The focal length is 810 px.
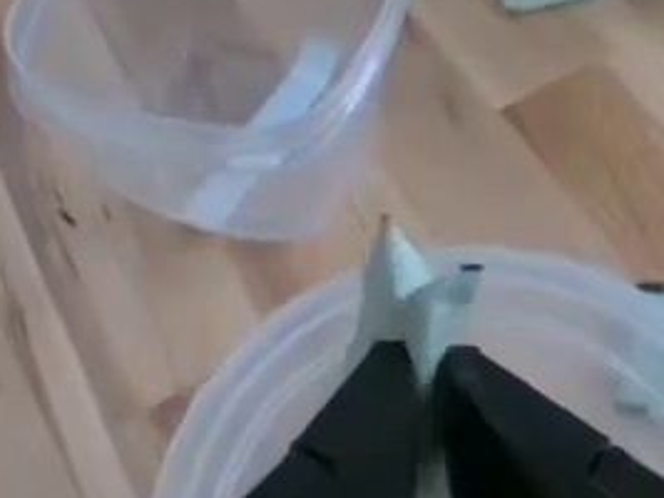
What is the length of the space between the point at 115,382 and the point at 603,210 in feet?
0.429

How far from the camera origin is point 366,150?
225 mm

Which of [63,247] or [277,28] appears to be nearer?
[63,247]

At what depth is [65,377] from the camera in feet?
0.643

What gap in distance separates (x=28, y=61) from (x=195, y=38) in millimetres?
86

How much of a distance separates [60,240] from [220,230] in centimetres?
4.3

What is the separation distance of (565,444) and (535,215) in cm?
14.2

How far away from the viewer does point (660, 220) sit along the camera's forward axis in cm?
20.7

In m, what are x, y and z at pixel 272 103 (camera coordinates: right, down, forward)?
(-0.017, -0.042, 0.233)

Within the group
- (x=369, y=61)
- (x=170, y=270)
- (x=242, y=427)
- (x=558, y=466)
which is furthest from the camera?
(x=170, y=270)

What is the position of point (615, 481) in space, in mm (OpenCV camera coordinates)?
(24, 20, 67)

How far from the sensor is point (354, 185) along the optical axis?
21.9cm

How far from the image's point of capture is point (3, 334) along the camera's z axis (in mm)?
202

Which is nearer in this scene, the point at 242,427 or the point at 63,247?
the point at 242,427

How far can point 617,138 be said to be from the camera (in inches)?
8.69

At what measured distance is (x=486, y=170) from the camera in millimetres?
219

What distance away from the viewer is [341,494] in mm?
66
